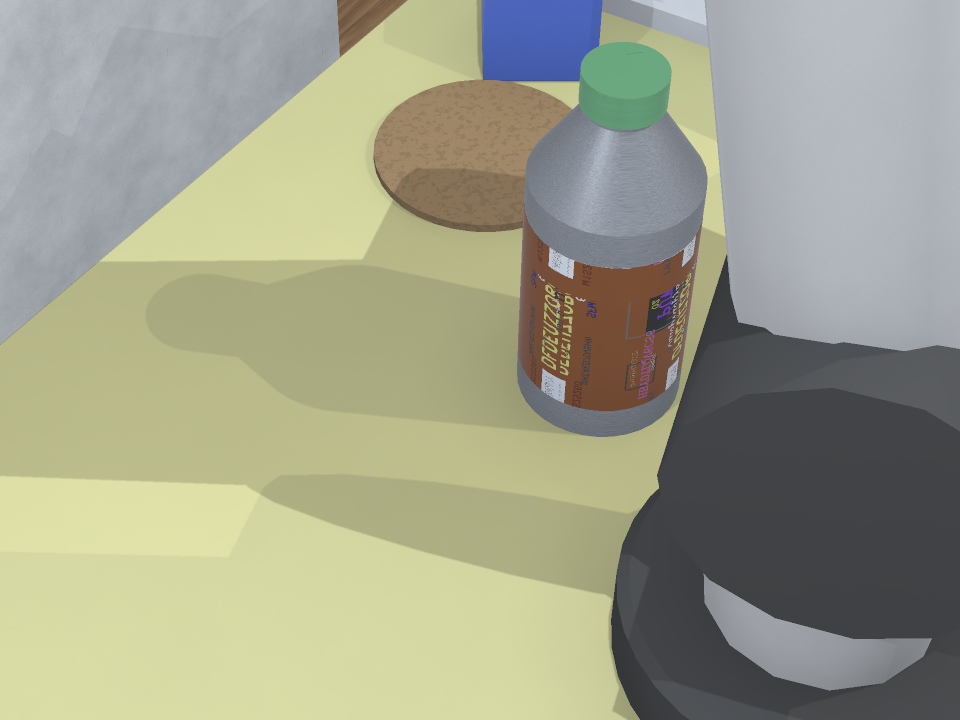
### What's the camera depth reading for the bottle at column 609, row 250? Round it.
Depth: 62 centimeters.

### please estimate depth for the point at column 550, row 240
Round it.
About 63 centimeters from the camera.

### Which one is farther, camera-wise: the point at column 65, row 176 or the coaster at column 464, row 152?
The point at column 65, row 176 is farther.

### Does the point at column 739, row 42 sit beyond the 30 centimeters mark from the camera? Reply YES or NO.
YES.

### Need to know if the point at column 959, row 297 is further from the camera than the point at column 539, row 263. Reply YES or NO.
NO.

